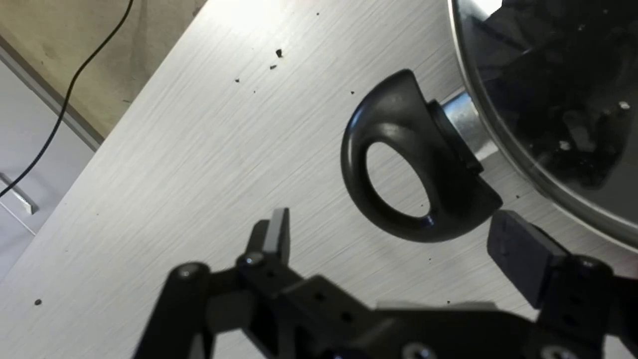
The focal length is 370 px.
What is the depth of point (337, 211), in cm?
31.2
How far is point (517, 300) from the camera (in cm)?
30.2
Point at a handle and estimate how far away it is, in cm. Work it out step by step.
Pixel: (395, 120)
Endpoints: (361, 102), (454, 237)
Span in pixels = sqrt((454 - 361)**2 + (237 - 102)**2) = 164 px
Physical span ~ 7.7 cm
Depth = focal length * physical span / span in pixels = 370 * 7.7 / 164 = 17.4 cm
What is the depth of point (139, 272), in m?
0.404
